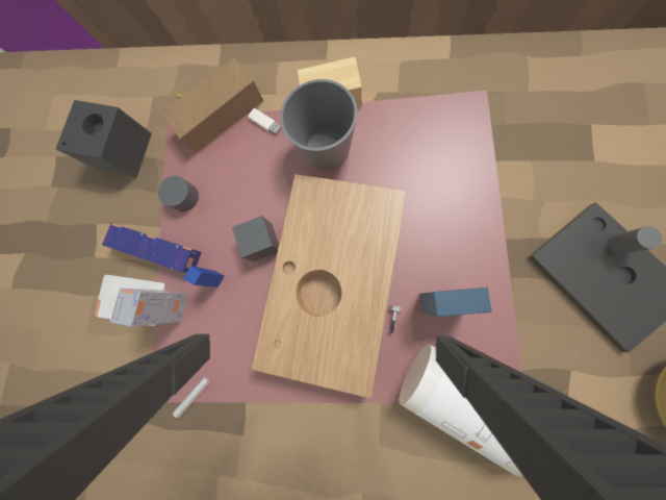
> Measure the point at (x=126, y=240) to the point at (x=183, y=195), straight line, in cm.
8.9
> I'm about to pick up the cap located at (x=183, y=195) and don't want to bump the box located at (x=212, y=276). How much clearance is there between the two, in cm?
8.9
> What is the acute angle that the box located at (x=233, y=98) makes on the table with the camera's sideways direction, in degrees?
38
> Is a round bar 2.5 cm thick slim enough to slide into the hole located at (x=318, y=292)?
yes
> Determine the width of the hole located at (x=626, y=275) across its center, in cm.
1.9
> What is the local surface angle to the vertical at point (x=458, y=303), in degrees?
90
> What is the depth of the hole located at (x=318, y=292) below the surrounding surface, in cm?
2.7
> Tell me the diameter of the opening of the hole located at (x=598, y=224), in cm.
1.5
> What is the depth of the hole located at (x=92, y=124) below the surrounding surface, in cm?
1.5
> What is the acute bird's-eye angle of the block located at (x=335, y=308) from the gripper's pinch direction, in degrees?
79
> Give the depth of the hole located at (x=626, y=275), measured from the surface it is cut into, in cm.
0.6
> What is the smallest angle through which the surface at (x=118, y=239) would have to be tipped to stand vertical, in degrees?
90
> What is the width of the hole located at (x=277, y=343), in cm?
0.8
